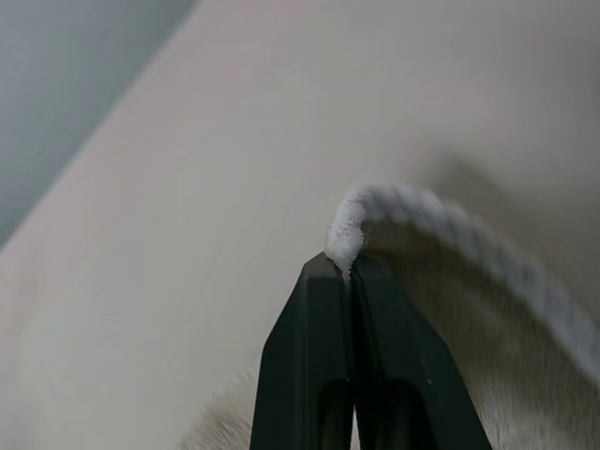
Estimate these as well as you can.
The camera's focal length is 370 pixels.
How far back from the lens is the spot at column 416, row 316?
6.9 cm
How far back from the lens is the spot at column 374, row 331?
6.5 cm
How far back from the lens is the spot at column 507, row 299?
8.7 cm
How far back from the lens is the spot at column 387, row 278?
7.5 cm
